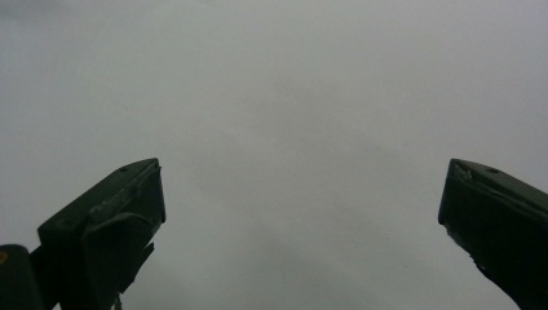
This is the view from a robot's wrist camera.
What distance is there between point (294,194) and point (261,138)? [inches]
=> About 2.0in.
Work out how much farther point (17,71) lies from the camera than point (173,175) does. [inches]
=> About 2.1in.
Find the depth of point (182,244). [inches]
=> About 7.1in.
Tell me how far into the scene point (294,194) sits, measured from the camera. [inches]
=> About 7.7in.
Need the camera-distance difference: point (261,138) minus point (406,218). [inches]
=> About 1.2in.
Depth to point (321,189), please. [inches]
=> About 7.7in.
